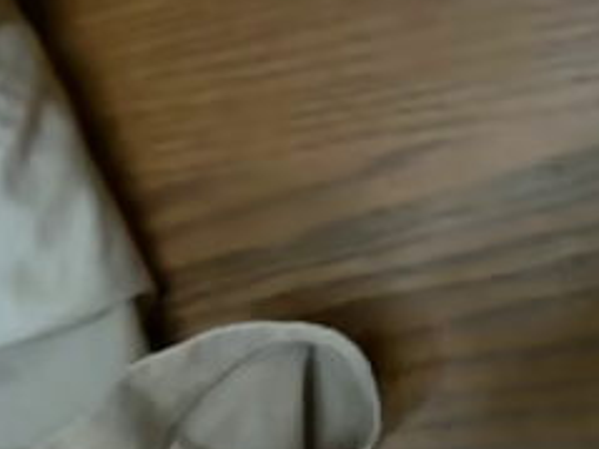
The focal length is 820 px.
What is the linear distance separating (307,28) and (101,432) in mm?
125

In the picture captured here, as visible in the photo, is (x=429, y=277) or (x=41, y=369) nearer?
(x=429, y=277)

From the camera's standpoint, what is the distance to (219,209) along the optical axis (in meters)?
0.24

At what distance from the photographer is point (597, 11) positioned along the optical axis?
20.5 cm

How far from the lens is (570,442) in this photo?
0.686 feet

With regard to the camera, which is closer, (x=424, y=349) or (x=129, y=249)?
(x=424, y=349)

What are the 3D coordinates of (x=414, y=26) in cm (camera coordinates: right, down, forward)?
(3.1, -5.2, 22.2)

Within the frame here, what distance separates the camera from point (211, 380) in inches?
8.67

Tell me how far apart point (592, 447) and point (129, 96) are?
168mm

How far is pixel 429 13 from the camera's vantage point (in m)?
0.22

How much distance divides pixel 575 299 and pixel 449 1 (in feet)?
0.28

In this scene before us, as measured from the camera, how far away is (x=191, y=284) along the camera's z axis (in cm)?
24.8

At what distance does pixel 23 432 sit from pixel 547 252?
0.16 m

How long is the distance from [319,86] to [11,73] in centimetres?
9.4

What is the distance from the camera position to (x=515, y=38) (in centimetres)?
21.2

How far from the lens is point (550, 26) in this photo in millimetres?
209

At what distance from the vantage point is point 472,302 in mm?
218

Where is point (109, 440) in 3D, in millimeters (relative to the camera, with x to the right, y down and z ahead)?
(-52, 59, 216)

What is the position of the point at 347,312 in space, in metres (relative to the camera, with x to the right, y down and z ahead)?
(0.013, 0.025, 0.230)

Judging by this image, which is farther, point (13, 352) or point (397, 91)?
point (13, 352)
